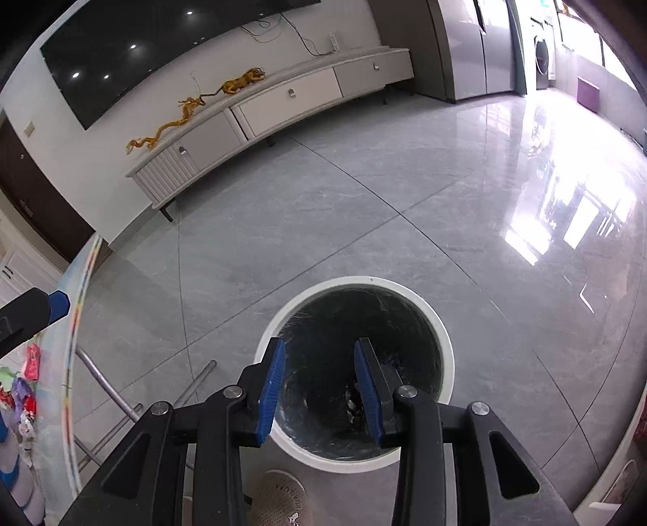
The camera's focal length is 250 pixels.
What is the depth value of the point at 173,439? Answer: 6.1 cm
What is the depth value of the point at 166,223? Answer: 124.3 cm
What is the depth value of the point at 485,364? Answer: 43.4 cm
